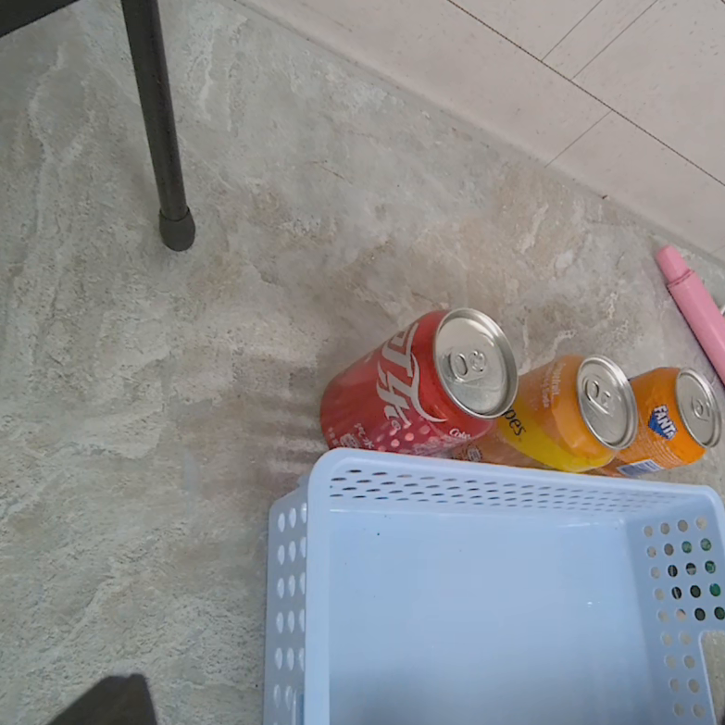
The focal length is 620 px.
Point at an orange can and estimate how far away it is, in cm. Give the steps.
Pixel: (570, 420)
Endpoints: (541, 467), (552, 361)
Apparent size = √((552 - 541)² + (467 - 361)²) = 107 px
True size ≈ 5.8 cm
Depth = focal length · true size / apparent size = 620 · 5.8 / 107 = 33.6 cm
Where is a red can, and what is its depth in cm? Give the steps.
Pixel: (428, 390)
Endpoints: (385, 343), (455, 446)
Apparent size = √((455 - 385)² + (446 - 343)²) = 125 px
True size ≈ 5.9 cm
Depth = focal length · true size / apparent size = 620 · 5.9 / 125 = 29.3 cm
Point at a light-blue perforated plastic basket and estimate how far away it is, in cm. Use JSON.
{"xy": [502, 618], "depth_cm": 39.9}
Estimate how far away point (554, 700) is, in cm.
40.4
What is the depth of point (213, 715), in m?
0.286
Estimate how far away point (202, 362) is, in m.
0.335
